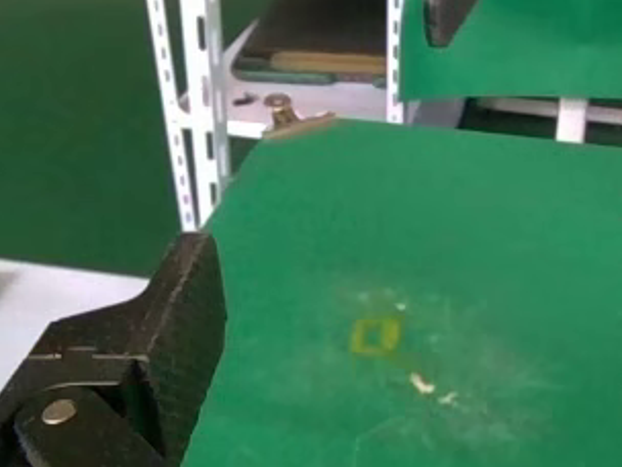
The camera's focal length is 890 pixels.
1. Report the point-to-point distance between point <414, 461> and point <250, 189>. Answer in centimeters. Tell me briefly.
About 31.3 cm.
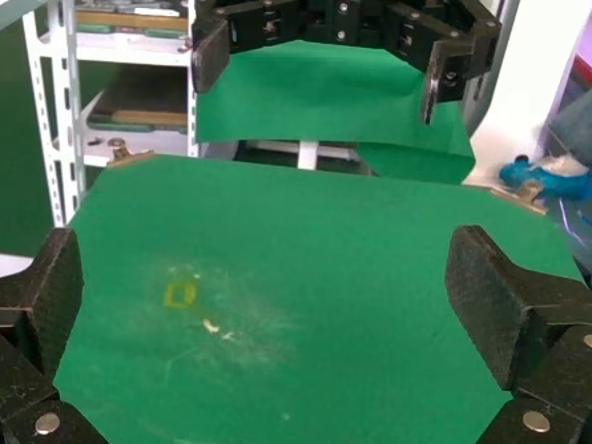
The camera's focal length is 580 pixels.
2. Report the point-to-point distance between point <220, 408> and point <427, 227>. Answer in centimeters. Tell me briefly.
About 38.4 cm.
